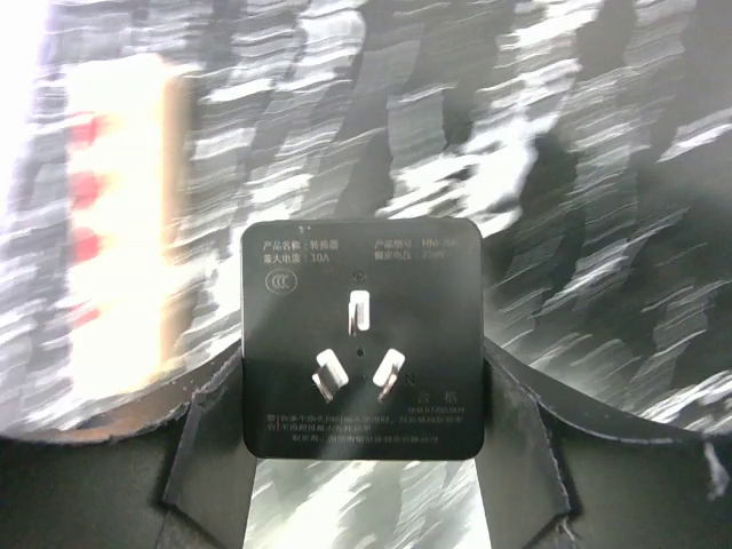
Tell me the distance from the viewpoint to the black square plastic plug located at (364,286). Approximately 10.9 cm.
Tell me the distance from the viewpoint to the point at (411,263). Approximately 10.9 cm.
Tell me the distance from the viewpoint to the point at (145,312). Approximately 34.5 cm.
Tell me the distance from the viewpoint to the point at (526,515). Approximately 8.6 cm.
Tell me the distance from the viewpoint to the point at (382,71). Approximately 25.8 cm.
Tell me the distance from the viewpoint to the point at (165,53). Approximately 35.7 cm.
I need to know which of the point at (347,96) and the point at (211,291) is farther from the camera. My answer is the point at (211,291).
